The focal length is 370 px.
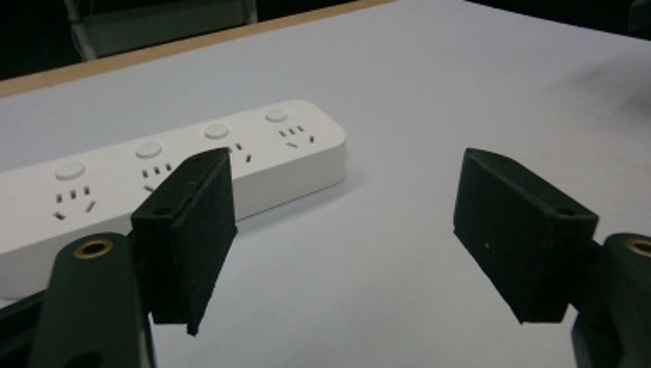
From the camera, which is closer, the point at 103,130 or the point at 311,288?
the point at 311,288

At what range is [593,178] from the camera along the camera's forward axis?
260 millimetres

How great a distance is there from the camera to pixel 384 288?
18.2 cm

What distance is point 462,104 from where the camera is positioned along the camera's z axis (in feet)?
1.129

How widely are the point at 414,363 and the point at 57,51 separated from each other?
1.902 m

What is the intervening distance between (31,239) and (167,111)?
6.95 inches

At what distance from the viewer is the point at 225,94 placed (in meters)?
0.343

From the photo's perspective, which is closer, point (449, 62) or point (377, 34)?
point (449, 62)

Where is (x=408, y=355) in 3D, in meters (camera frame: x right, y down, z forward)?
(0.035, 0.073, 0.155)

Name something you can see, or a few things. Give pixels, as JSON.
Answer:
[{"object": "power strip", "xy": [154, 181]}]

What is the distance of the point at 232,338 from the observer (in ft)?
0.520

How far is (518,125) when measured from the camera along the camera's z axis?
1.045ft

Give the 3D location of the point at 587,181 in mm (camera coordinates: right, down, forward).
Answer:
(181, -2, 256)

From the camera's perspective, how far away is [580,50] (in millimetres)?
471

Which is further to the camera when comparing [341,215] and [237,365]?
[341,215]

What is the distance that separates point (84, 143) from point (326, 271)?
216 millimetres

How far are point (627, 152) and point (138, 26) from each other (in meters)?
2.108

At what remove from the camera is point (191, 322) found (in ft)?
0.258
